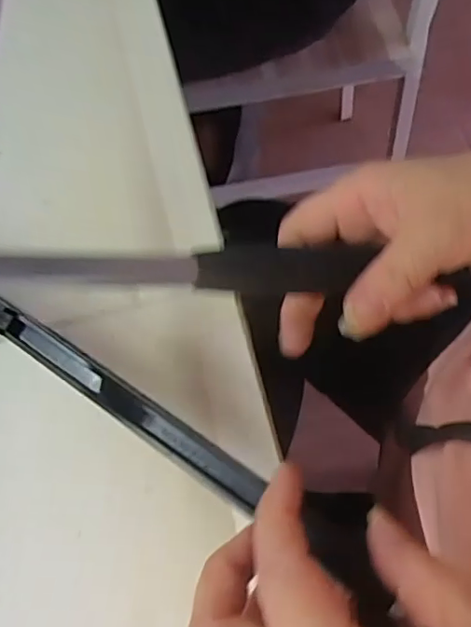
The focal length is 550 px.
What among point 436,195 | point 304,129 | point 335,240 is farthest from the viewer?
point 304,129

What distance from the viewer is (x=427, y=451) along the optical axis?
0.288 meters

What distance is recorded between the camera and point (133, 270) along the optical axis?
0.716 ft

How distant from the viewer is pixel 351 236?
251mm

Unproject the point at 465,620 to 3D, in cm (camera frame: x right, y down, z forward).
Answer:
(6.5, 8.8, 14.0)

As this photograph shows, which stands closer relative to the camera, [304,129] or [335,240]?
[335,240]

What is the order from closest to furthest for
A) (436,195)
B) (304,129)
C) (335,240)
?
(436,195) → (335,240) → (304,129)

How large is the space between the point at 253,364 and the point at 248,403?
19 millimetres

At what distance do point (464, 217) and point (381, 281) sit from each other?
44mm

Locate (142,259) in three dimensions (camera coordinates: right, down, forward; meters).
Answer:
(-0.033, -0.019, 0.221)

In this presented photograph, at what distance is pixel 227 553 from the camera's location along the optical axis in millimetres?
178

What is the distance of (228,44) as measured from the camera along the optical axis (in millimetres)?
795

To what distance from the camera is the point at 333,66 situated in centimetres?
78.1

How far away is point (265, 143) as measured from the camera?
129.8cm

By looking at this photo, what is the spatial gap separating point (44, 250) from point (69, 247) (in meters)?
0.012

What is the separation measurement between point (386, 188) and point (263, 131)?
1.100 m

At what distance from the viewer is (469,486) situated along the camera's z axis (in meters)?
0.251

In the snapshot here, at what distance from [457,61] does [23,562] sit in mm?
1650

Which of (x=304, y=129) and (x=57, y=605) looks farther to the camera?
(x=304, y=129)

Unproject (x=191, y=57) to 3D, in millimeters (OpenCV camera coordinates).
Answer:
(-50, -341, 811)

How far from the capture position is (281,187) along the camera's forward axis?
3.256 feet

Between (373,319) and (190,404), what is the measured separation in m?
0.100
